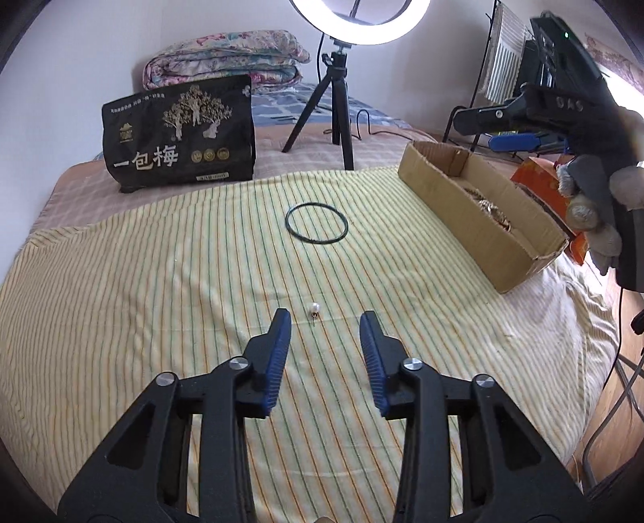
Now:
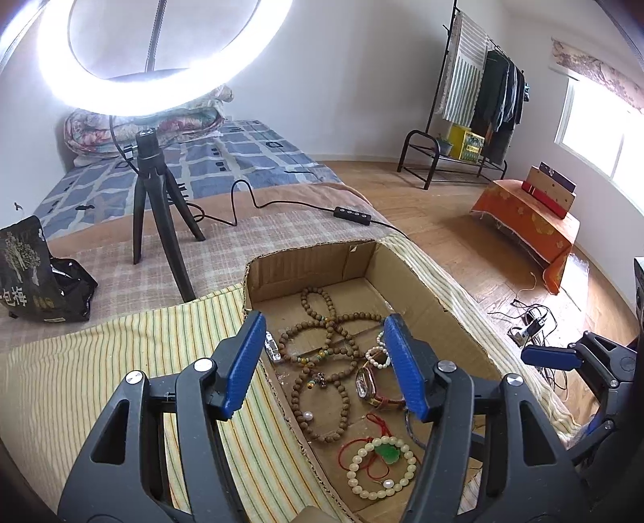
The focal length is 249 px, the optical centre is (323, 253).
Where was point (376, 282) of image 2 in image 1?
[469, 177]
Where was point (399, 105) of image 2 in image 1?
[445, 82]
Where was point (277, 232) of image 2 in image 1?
[393, 147]
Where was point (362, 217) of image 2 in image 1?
hidden
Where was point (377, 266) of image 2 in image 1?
[469, 167]
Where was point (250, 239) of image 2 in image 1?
[377, 147]
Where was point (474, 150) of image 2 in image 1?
hidden
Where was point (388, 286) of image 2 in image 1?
[478, 179]
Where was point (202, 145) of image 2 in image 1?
[285, 96]
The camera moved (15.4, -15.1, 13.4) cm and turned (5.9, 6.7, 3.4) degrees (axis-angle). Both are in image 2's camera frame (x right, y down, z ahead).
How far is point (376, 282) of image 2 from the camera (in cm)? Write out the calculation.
Match in image 1: (469, 177)
Lens distortion: too large to triangulate
Depth by eye: about 30.7 cm
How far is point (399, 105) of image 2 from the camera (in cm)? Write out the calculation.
Match in image 1: (445, 82)
Lens distortion: too large to triangulate
Depth by eye: about 167.5 cm
